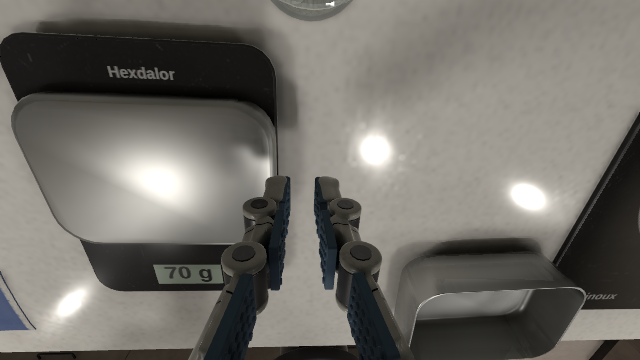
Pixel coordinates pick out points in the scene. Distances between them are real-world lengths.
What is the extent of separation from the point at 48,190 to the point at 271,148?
162mm

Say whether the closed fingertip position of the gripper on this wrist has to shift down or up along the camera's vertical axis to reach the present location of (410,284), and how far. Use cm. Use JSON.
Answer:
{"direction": "down", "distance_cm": 8.6}

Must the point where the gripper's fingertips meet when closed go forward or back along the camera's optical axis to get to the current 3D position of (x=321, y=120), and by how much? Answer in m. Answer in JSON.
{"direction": "forward", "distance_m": 0.071}

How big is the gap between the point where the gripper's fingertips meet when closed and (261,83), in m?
0.094

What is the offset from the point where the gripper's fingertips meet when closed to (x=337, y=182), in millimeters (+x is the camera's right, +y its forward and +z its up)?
(18, 5, 14)

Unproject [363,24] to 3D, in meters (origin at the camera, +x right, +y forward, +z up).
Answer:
(0.029, 0.181, 0.105)

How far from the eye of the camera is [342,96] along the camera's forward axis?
0.664ft

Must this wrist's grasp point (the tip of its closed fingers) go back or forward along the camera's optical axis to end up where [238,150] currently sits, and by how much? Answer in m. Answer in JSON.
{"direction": "forward", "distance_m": 0.045}

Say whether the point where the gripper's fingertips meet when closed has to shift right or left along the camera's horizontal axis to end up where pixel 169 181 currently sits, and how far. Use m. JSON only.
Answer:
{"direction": "left", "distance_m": 0.099}

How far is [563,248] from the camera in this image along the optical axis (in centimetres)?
28.0

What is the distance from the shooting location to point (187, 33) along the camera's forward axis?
0.179 meters

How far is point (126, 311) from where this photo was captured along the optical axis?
0.295 meters

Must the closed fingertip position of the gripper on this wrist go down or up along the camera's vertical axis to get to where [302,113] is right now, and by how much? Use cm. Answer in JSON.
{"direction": "up", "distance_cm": 6.7}

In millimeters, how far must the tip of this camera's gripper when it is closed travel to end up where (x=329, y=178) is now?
23

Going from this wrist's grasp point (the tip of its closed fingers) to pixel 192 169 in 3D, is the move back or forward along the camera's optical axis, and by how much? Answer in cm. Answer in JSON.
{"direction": "forward", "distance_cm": 5.0}

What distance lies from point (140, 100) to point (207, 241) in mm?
114

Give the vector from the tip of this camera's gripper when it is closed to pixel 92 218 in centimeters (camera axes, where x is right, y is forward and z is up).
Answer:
(-16.3, 6.4, -1.3)

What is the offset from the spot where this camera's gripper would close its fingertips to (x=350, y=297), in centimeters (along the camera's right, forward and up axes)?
(1.9, -5.0, -2.3)

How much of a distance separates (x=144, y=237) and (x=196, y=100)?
0.399 feet

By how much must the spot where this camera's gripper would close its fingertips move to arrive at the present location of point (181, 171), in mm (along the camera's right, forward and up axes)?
(-89, 50, 22)
